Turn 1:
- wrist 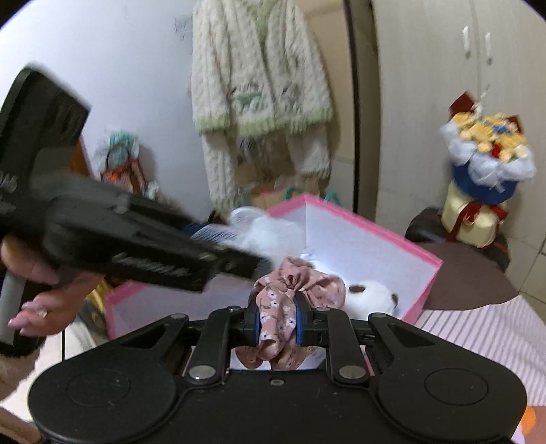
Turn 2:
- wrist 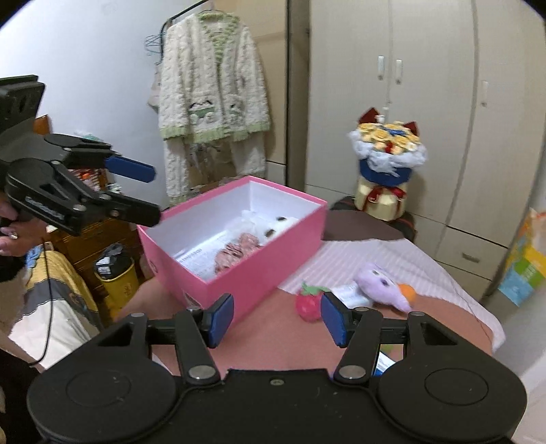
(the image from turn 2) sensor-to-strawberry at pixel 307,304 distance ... 0.37 m
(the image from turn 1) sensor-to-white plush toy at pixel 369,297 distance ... 0.24 m
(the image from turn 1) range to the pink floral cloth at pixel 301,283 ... 0.14 m
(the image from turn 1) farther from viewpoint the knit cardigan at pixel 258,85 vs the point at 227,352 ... the knit cardigan at pixel 258,85
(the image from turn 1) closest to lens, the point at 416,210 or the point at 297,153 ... the point at 416,210
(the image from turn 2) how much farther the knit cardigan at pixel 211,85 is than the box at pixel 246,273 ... 0.61 m
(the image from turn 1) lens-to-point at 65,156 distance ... 0.14 m
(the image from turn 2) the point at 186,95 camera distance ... 0.92 m
